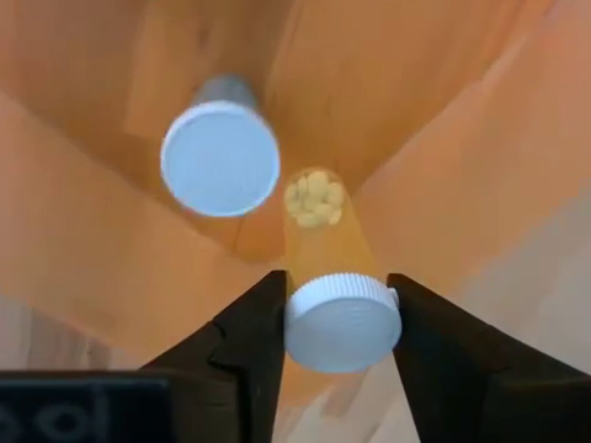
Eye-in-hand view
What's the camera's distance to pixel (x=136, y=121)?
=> 14.2cm
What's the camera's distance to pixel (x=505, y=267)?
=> 19.8cm
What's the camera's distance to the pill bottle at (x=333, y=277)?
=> 8.6cm
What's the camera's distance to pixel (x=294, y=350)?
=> 8.8cm
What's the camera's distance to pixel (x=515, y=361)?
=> 5.9cm
